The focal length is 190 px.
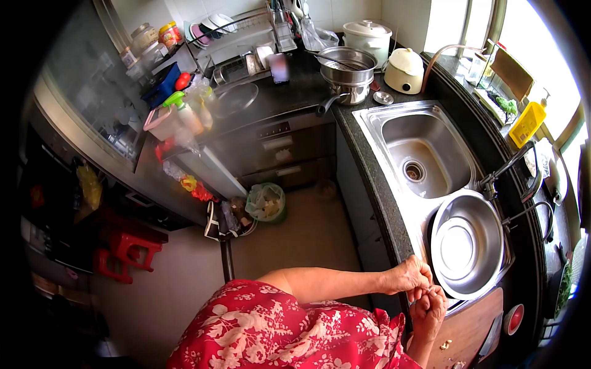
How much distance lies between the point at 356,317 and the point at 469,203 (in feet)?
2.059

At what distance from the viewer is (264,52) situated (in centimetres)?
68.6

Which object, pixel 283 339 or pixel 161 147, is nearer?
pixel 283 339

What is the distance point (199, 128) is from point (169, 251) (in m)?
1.305

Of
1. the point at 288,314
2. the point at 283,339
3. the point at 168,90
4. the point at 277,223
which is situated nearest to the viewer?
the point at 283,339

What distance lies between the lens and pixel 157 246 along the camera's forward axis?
4.351ft

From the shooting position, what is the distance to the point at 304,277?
301mm

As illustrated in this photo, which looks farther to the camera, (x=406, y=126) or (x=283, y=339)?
(x=406, y=126)

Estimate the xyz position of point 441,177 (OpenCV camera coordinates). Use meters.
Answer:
(0.601, -0.040, 0.676)

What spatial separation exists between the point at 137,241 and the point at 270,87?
196.6 cm

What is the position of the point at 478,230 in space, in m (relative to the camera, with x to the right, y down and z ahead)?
(0.647, 0.167, 0.464)

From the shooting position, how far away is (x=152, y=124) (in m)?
0.600

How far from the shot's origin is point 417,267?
279 millimetres

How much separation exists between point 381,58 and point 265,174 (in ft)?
3.130

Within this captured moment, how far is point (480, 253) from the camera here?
0.429m

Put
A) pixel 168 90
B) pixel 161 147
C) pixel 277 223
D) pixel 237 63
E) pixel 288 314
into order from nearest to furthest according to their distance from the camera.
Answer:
1. pixel 288 314
2. pixel 168 90
3. pixel 161 147
4. pixel 237 63
5. pixel 277 223

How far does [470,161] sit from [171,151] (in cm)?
131.5

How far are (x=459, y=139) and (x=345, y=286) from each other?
2.376ft

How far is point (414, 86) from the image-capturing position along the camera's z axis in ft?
2.101

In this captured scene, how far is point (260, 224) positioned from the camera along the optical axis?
131.4cm

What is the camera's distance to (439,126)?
629 millimetres

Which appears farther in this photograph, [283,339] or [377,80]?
[377,80]

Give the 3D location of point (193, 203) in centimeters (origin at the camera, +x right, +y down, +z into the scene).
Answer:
(-70.2, 10.9, 104.3)
